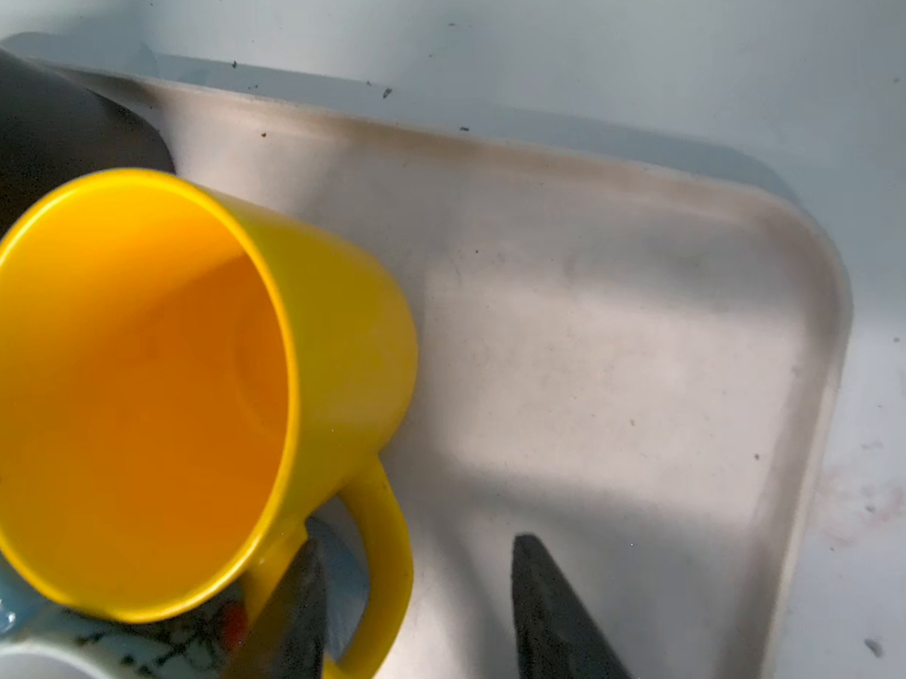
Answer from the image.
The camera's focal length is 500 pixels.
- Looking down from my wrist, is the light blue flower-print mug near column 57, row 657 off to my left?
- yes
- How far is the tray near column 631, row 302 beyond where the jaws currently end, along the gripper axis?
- Approximately 83mm.
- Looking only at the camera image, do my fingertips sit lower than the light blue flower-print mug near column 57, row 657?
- No.
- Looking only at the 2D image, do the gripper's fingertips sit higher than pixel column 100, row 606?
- Yes.
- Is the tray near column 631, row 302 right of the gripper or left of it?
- Right!
